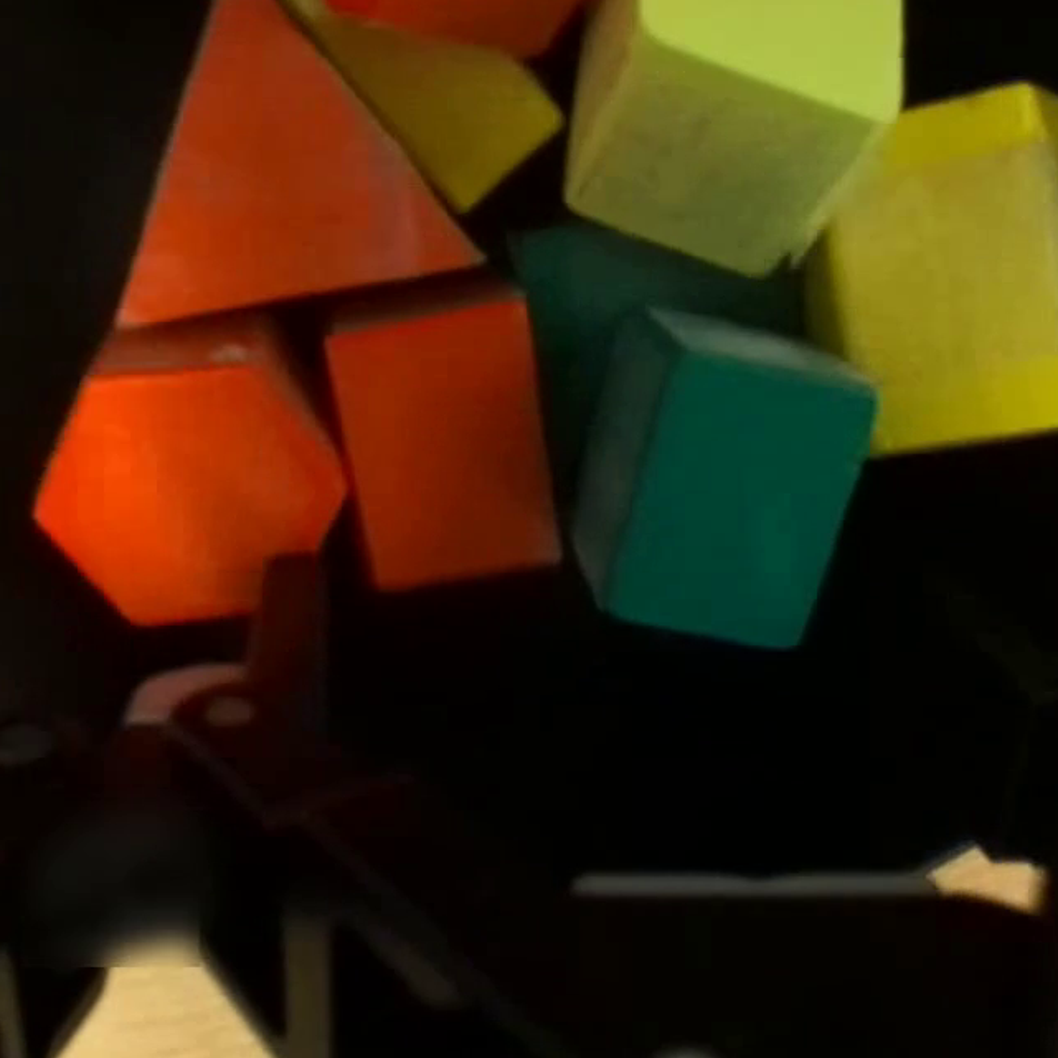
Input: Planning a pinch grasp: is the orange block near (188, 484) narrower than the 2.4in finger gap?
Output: Yes
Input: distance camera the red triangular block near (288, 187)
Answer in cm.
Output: I'd say 14.7cm.
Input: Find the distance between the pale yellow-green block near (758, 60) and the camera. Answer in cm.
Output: 12.1cm from the camera.
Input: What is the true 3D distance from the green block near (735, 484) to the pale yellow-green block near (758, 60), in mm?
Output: My estimate is 44mm.
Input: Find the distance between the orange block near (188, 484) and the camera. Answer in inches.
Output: That's 5.9in.
